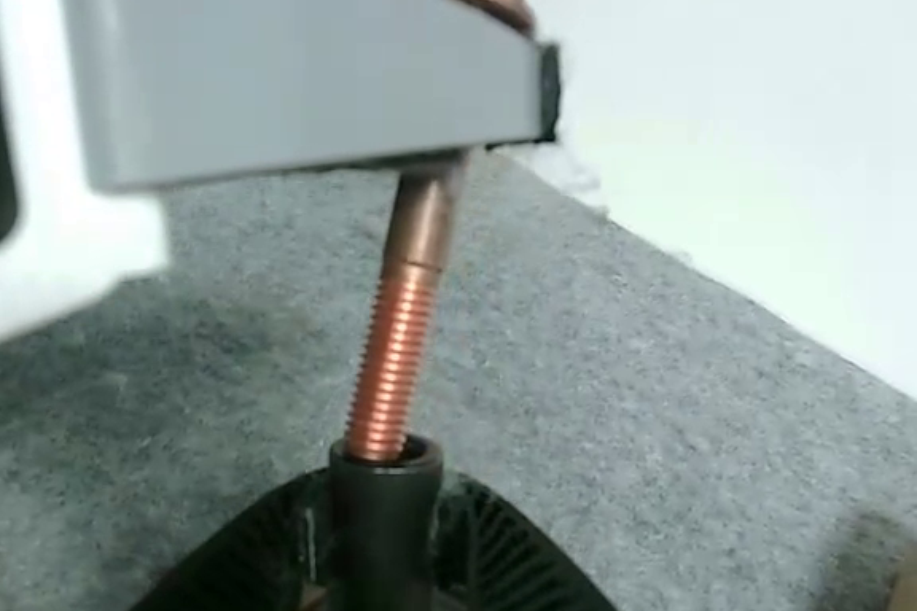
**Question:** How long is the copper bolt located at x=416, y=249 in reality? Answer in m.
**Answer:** It's 0.046m long.

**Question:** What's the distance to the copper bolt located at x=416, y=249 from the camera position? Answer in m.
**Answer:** It's roughly 0.110m from the lens.

